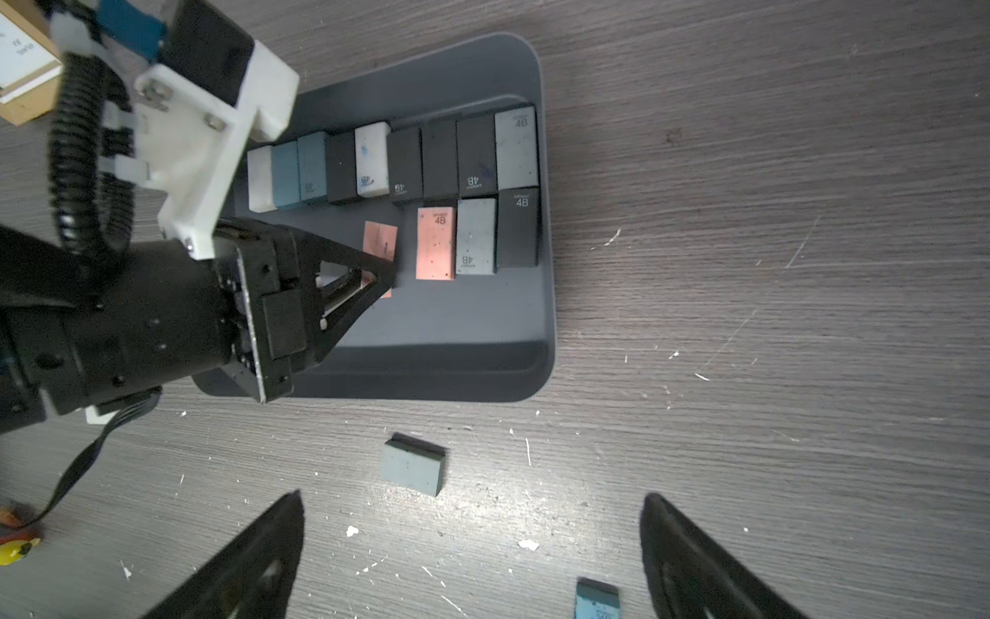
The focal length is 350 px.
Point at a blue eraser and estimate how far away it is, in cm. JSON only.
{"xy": [593, 598], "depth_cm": 20.9}
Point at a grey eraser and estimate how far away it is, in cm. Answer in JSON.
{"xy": [410, 465], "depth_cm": 24.4}
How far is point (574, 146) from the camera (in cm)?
21.4
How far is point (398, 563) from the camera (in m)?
0.259
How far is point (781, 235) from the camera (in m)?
0.183
